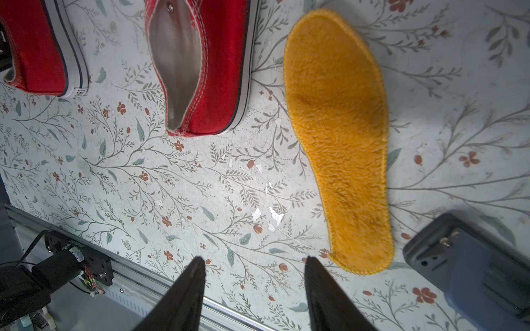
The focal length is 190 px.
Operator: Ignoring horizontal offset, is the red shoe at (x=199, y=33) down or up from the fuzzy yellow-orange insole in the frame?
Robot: up
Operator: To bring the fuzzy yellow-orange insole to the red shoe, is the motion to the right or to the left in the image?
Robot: left
